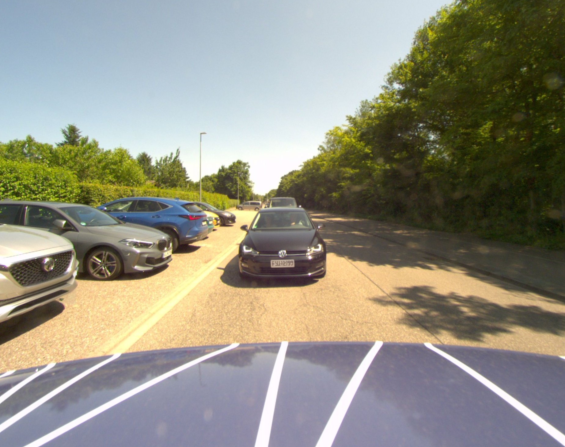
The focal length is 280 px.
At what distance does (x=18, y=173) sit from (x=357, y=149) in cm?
2796

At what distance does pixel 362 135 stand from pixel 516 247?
10.9 metres

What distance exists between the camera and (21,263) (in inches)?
124

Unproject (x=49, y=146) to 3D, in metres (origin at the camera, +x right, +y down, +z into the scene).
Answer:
(-12.35, -4.12, 14.70)

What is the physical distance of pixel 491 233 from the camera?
1222 centimetres

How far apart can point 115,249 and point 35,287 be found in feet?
7.09

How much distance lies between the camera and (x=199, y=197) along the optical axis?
30.3 metres

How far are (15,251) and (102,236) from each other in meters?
2.20

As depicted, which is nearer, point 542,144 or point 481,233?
point 542,144

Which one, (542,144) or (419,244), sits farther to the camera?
(419,244)

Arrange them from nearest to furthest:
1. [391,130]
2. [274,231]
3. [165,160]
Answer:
[274,231] → [391,130] → [165,160]

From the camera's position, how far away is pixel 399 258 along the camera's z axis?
9028 millimetres

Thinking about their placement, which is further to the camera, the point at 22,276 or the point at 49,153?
the point at 49,153

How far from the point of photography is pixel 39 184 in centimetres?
966

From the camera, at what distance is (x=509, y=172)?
10957 millimetres

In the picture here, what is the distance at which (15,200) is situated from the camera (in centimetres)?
887

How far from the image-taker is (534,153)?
29.4 feet

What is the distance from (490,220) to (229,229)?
14.3m

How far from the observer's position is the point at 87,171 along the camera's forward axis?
14.2 m

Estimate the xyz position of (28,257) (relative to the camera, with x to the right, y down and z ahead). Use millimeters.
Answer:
(-2926, 386, 3294)

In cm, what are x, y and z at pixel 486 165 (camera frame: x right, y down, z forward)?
(845, -240, 1132)

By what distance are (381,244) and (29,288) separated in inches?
462

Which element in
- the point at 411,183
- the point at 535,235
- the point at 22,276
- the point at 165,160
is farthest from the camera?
the point at 165,160
